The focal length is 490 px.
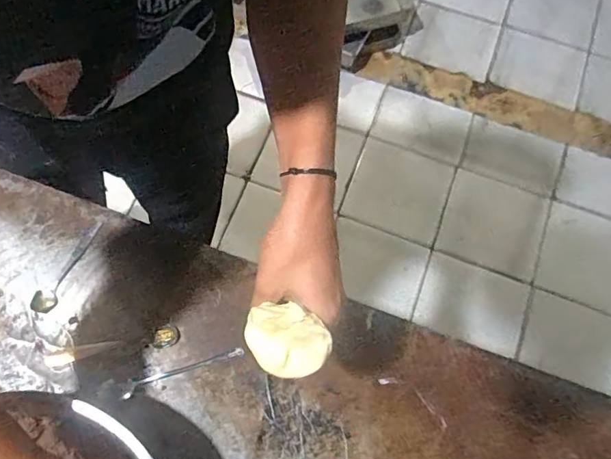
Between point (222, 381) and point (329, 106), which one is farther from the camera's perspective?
point (222, 381)

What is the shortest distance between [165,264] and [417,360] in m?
0.362

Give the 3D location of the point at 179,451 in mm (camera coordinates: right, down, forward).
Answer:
(-157, 275, 571)

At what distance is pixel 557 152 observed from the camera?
171.6 cm

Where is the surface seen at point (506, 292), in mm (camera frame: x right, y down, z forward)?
(572, 189, 1526)

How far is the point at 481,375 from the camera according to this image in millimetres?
668

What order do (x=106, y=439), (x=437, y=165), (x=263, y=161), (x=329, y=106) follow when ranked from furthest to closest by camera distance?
(x=437, y=165)
(x=263, y=161)
(x=106, y=439)
(x=329, y=106)

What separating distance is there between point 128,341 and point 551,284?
4.849 feet

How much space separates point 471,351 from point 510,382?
2.35 inches

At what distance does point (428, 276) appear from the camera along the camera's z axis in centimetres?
148.8

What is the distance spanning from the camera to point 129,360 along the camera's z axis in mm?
594

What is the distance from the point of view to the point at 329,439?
1.989 feet

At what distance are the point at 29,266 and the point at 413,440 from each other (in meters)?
0.554

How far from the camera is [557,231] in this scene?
5.736 ft

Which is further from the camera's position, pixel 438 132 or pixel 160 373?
pixel 438 132

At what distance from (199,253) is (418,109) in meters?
1.281

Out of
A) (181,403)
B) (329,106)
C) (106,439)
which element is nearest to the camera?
(329,106)

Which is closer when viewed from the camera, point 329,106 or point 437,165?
point 329,106

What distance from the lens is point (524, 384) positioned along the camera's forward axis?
0.673 meters

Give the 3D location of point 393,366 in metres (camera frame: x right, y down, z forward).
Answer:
(0.110, 0.180, 0.649)

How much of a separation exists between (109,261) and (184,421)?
0.792 feet

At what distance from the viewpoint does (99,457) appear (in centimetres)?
52.3

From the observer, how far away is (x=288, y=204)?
400 millimetres
